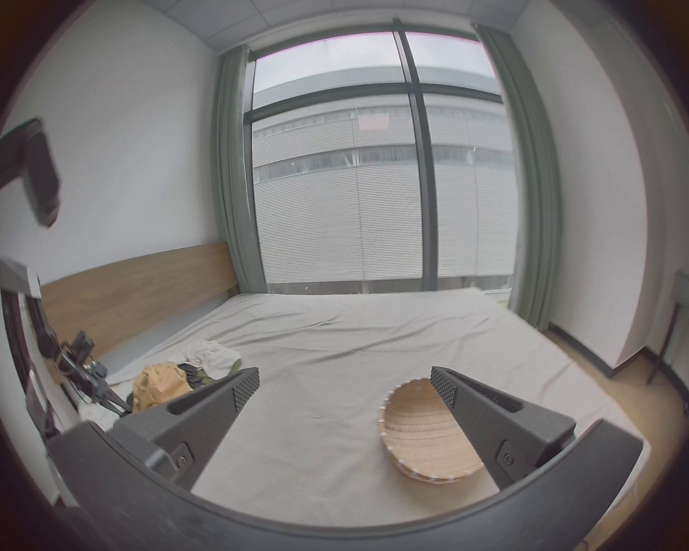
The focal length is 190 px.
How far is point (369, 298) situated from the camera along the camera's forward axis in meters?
1.26

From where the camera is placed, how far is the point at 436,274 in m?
1.28

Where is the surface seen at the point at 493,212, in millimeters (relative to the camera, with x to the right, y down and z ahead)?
(1121, -477, 1107)

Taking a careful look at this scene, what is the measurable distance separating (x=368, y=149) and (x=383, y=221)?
583mm

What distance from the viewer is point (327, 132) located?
4.157 feet

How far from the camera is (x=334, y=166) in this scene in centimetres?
132.6

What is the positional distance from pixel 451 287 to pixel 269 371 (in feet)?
4.34

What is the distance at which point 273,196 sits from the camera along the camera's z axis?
1450 millimetres

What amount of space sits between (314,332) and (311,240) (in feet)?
2.74

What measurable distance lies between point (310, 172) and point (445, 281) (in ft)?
4.46

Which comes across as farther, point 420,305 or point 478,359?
point 420,305

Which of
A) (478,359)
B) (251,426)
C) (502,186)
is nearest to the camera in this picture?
(251,426)

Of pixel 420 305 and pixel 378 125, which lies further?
pixel 378 125

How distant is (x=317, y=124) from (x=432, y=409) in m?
1.88

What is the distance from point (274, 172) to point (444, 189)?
135.8 cm

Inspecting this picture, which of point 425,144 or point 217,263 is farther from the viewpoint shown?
point 217,263

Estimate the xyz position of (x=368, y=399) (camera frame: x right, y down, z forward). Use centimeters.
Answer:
(7.2, 35.5, 47.6)

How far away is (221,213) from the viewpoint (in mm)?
1369

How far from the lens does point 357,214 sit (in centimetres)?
138.4

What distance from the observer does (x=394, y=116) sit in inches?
45.79

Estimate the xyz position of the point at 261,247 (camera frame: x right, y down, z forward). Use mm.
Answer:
(-724, -260, 1560)

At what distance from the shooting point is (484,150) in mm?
1017

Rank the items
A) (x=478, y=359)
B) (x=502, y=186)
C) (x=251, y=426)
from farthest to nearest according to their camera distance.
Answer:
(x=502, y=186) > (x=478, y=359) > (x=251, y=426)
